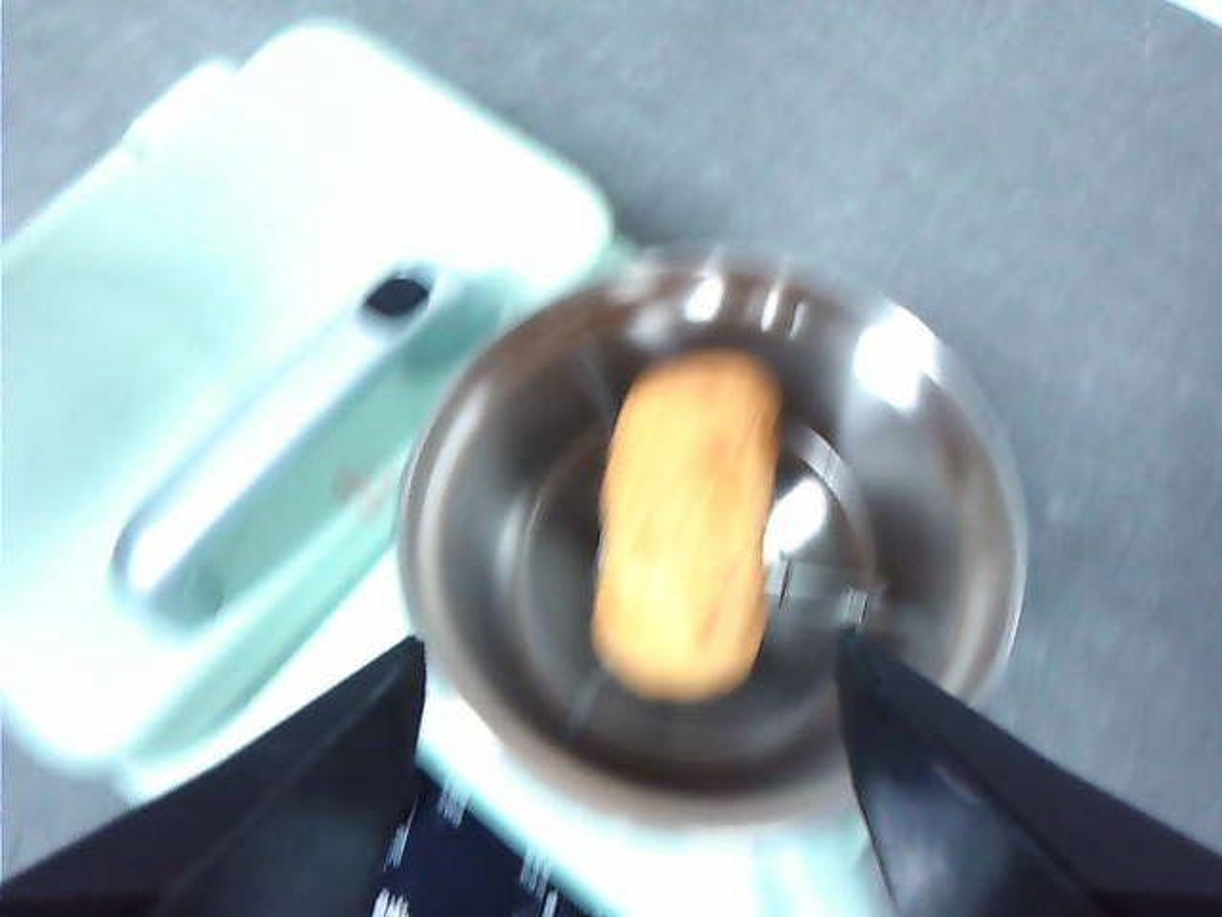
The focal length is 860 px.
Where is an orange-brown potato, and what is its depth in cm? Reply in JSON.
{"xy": [676, 631], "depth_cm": 22.0}
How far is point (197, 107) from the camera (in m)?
0.32
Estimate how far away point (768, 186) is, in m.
0.41
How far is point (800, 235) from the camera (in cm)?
40.5
